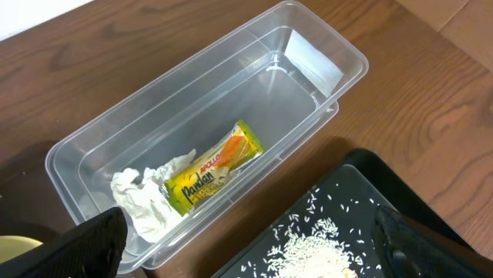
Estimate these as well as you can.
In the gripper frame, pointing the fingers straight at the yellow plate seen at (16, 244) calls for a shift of 24 cm left and 14 cm down.
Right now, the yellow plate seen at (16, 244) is 31 cm from the gripper tips.
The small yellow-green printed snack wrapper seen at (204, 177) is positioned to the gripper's left.
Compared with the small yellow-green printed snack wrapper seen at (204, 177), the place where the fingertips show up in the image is lower.
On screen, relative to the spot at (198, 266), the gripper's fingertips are higher.
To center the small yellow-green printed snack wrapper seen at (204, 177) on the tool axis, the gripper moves 5 cm left and 10 cm down.
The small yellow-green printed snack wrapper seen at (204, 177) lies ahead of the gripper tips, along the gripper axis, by 18 cm.
